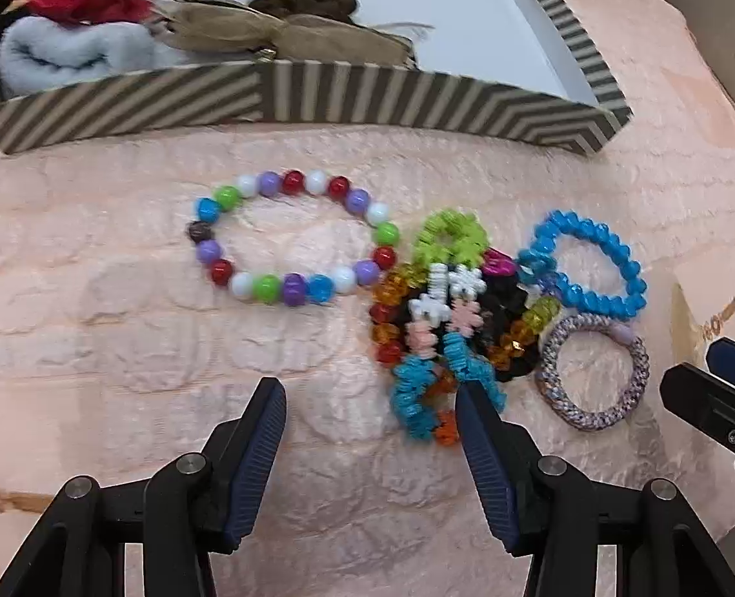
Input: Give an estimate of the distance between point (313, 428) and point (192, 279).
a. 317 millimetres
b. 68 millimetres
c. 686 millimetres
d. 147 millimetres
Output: b. 68 millimetres
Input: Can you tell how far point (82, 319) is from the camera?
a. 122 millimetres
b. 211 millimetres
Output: a. 122 millimetres
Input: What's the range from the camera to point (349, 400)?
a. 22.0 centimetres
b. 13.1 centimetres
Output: b. 13.1 centimetres
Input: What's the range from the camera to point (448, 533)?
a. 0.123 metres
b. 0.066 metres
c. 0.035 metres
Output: a. 0.123 metres
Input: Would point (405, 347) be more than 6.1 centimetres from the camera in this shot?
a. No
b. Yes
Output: b. Yes
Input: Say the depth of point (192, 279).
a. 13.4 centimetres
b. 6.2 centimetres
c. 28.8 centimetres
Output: a. 13.4 centimetres
